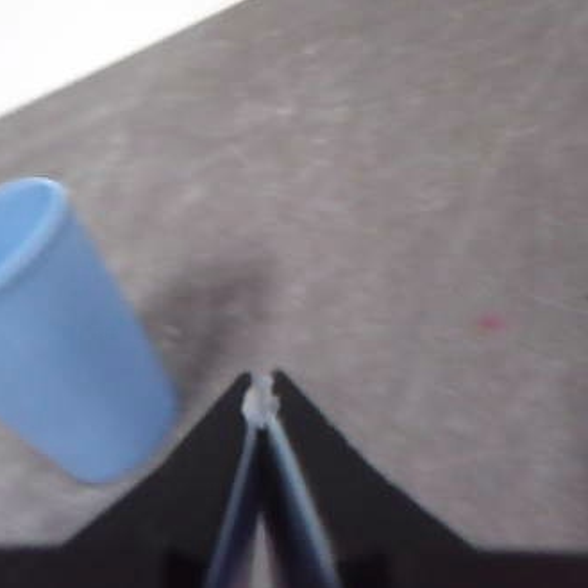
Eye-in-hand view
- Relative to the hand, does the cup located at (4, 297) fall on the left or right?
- Left.
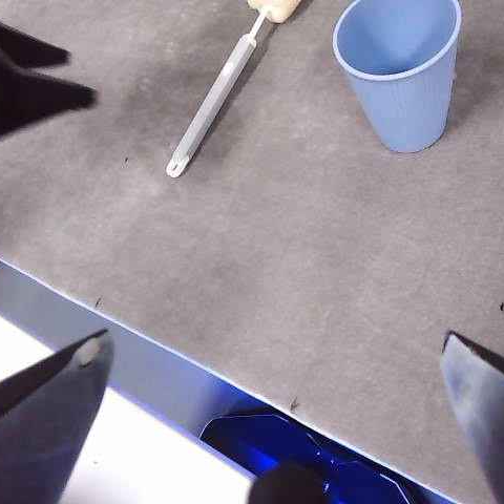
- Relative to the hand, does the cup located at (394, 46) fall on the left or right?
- Right.
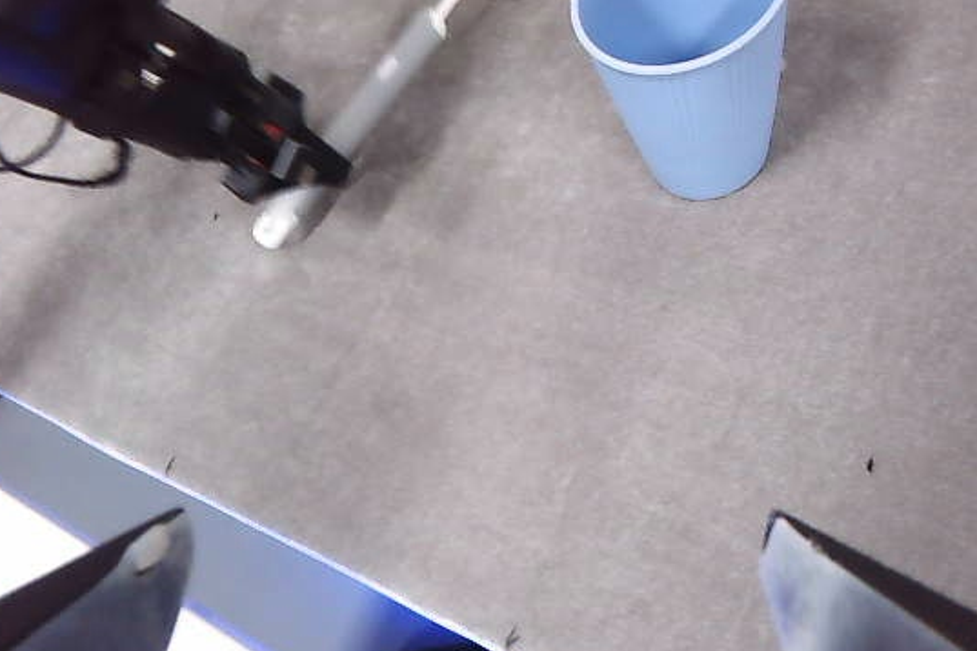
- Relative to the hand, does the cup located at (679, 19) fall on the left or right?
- Right.
